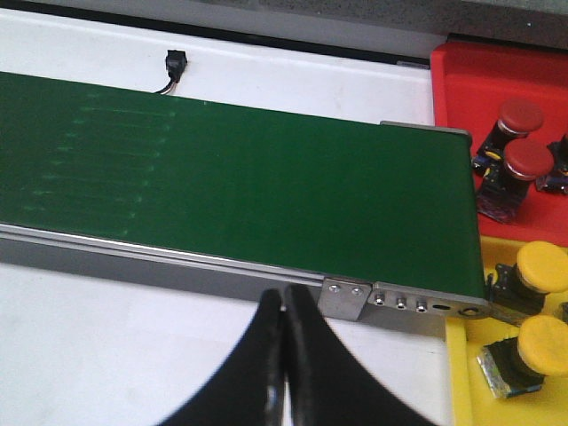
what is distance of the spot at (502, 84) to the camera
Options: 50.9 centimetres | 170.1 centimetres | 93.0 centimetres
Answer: 50.9 centimetres
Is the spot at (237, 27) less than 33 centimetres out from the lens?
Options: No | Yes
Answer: No
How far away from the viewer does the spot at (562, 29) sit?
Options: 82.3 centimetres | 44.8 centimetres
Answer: 44.8 centimetres
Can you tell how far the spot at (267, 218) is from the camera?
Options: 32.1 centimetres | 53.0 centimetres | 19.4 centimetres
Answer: 32.1 centimetres
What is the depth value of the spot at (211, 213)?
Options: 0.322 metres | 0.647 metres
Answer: 0.322 metres
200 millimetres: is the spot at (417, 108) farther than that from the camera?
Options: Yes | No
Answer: Yes
